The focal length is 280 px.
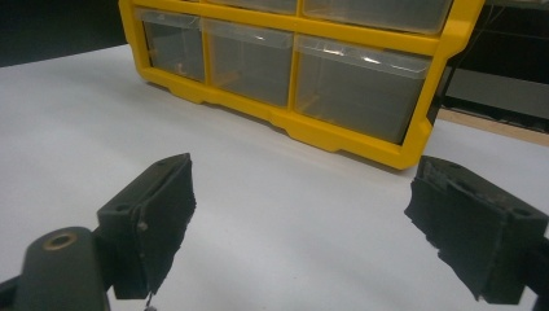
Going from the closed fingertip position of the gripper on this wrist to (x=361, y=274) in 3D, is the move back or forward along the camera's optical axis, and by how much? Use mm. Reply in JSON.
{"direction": "forward", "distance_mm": 65}

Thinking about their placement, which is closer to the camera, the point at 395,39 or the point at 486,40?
the point at 395,39

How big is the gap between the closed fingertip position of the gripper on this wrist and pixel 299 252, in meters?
0.10

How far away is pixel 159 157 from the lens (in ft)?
0.89

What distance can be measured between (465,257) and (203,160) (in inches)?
9.01

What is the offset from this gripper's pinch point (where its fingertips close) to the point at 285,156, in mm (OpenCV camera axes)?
(3, -5, 169)

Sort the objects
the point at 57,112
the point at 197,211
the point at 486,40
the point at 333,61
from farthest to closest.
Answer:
the point at 486,40 > the point at 57,112 > the point at 333,61 > the point at 197,211

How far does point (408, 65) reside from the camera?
0.22 meters

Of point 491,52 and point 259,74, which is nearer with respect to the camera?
point 259,74

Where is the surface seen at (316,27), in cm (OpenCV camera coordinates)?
(3.7, -11.1, 24.6)

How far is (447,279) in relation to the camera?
17.6 centimetres

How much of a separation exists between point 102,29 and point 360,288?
0.66 m

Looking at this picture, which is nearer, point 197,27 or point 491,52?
point 197,27

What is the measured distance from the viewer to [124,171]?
25.1 cm

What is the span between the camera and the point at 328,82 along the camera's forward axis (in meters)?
0.27

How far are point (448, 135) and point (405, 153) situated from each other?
128 mm

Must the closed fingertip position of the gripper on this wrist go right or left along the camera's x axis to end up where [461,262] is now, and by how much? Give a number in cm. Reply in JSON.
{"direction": "right", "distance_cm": 4.3}

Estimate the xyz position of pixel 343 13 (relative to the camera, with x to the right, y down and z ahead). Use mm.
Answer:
(58, -118, 234)

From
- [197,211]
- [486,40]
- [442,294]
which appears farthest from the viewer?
[486,40]

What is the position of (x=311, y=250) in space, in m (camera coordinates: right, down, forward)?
(0.025, 0.065, 0.190)

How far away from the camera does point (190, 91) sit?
366mm

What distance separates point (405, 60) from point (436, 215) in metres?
0.17

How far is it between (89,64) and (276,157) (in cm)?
41.3

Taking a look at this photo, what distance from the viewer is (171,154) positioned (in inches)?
10.83

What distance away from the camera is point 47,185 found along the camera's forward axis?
0.757 feet

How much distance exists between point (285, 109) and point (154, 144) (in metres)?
0.14

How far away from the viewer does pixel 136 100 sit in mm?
373
